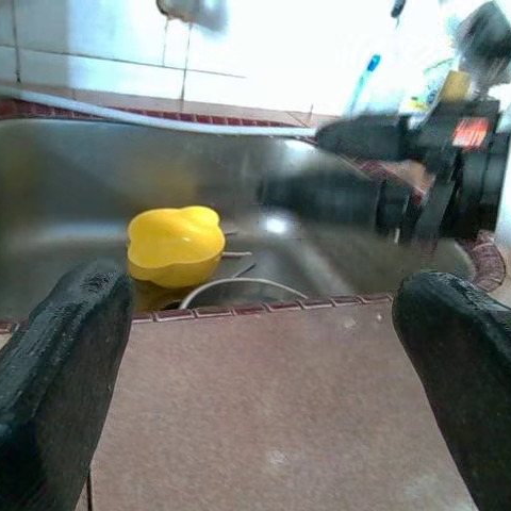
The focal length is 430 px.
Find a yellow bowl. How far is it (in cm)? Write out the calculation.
Position in the image: (176, 243)
Opposite edges: (127, 251), (225, 244)
Apparent size = √((225 − 127)² + (251 − 244)²) = 98 px
Physical size ≈ 10.7 cm
Distance from the camera = focal length × physical size ÷ apparent size = 430 × 10.7 ÷ 98 = 46.9 cm
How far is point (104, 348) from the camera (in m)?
0.082
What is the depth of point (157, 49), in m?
0.506
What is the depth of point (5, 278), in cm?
40.5
